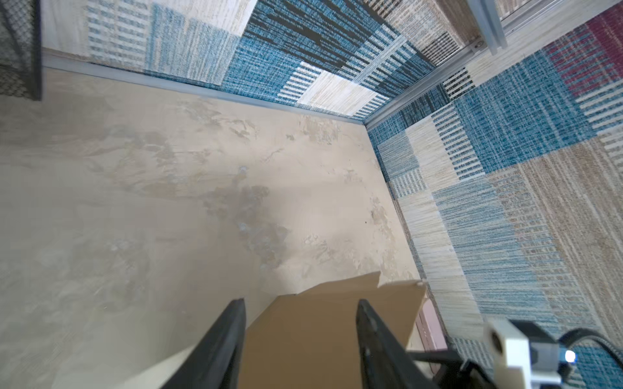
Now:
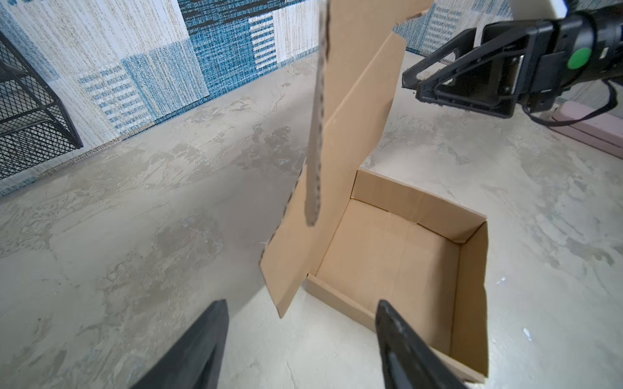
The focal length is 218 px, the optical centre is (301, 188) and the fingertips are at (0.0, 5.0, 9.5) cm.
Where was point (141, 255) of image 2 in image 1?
[39, 262]
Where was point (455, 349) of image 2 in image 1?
out of view
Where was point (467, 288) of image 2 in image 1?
out of view
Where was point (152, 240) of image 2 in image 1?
[64, 249]
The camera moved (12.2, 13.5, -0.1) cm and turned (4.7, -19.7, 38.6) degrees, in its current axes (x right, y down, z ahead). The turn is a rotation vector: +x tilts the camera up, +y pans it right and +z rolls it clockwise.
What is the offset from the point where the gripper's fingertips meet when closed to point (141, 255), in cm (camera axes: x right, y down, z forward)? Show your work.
Same point in image 1: (39, 262)
Lens distortion: small
Without the rotation = (39, 262) rotated by (-4.7, 19.7, -38.6) degrees = (241, 363)
Parallax in y = 363 - 255 = 108 px
Pixels from centre = 363 - 188 = 175 px
Depth = (focal length × move down - pixels from centre × move ahead) / parallax = (218 × 13.5 - 175 × (-0.1)) / 108 = (2943 - (-17.5)) / 108 = 2960.5 / 108 = 27.4 cm
Right of the camera ≈ -20.1 cm
Down from the camera ≈ 7.9 cm
From the fingertips = (right, down, depth) - fingertips = (-20.1, 7.9, 27.4) - (0.0, 5.0, 9.5) = (-20.1, 2.9, 17.9) cm
Between the fingers? no
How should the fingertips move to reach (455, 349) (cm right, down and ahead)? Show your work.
Same point in image 1: out of view, so can't triangulate
Estimated depth ≈ 20.9 cm
Right of the camera ≈ 14.9 cm
Down from the camera ≈ 14.5 cm
From the fingertips = (right, down, depth) - fingertips = (14.9, 14.5, 20.9) - (0.0, 5.0, 9.5) = (14.9, 9.5, 11.4) cm
Between the fingers? no
